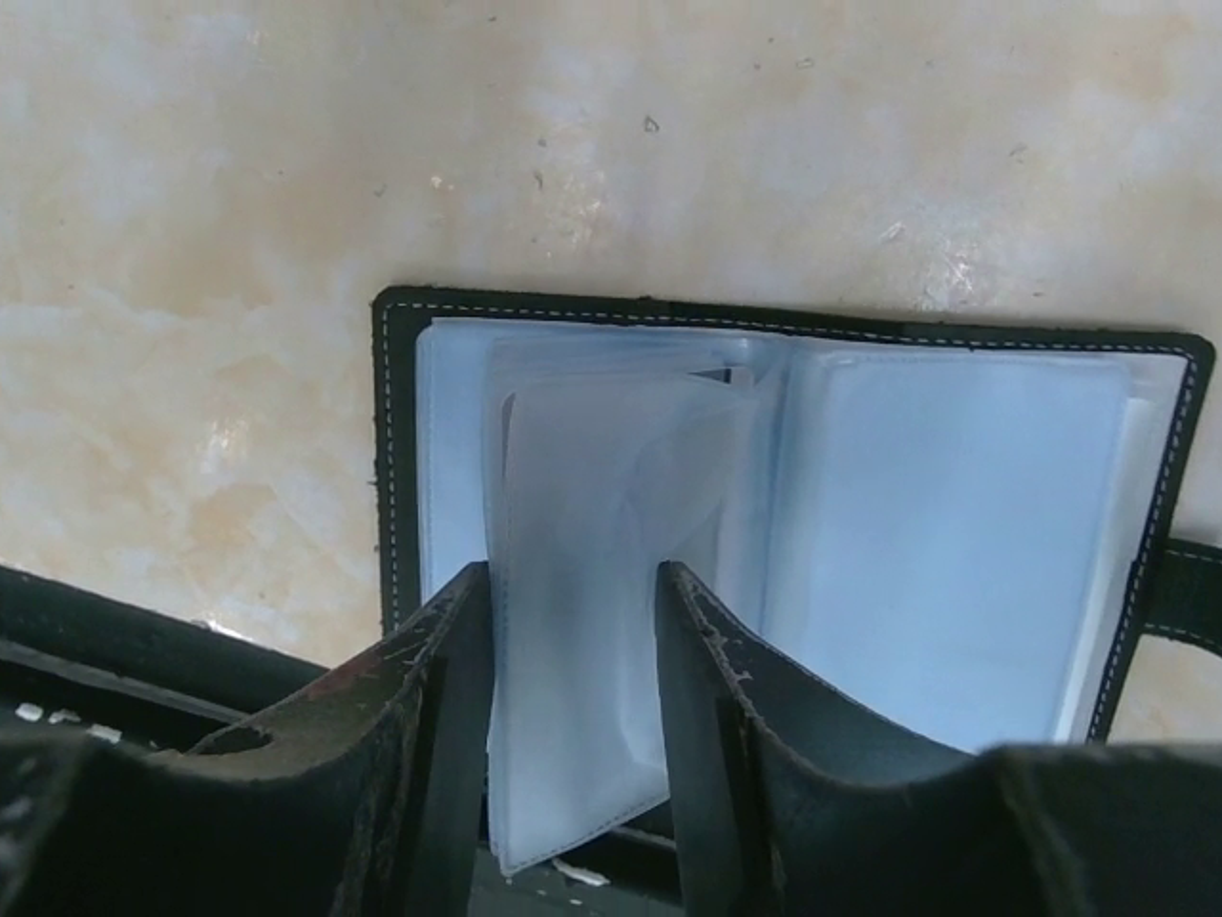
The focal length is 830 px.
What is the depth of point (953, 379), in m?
0.155
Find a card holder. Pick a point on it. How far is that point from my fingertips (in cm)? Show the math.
Where the fingertips would meet: pixel (576, 578), depth ≈ 14.9 cm
Card holder: pixel (938, 486), depth ≈ 16.0 cm
Forward = object depth - fingertip depth = 16.0 - 14.9 = 1.1 cm
Right of the fingertips ≈ 7.0 cm
Down from the fingertips ≈ -1.6 cm
Straight-line distance = √(forward² + right² + down²) = √(1.1² + 7.0² + (-1.6)²) = 7.3 cm
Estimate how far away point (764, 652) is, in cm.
10.0
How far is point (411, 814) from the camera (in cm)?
7.4
